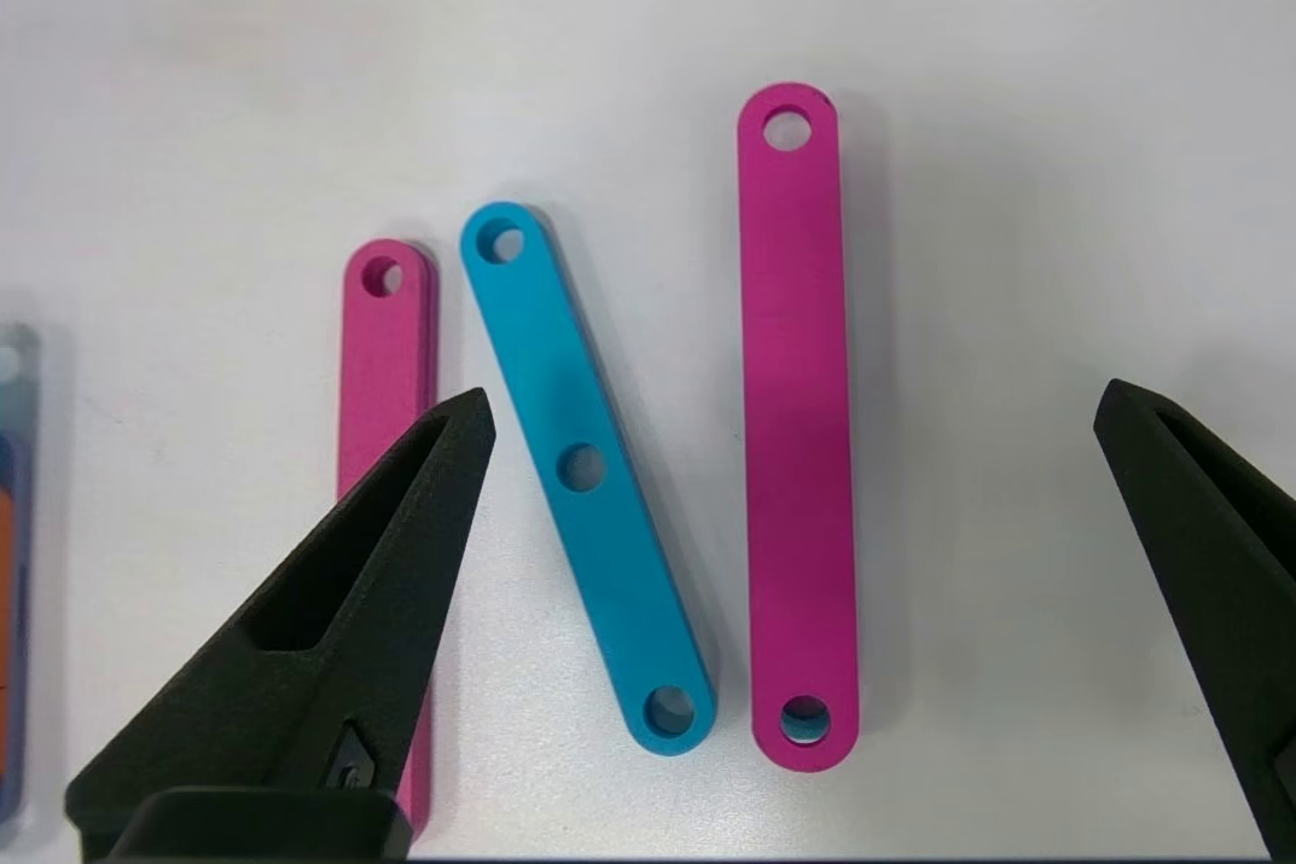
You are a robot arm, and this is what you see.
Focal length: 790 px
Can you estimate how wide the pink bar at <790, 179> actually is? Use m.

I'd say 0.019 m.

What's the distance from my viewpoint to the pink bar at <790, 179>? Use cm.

The pink bar at <790, 179> sits about 15.3 cm away.

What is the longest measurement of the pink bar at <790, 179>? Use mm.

I'd say 130 mm.

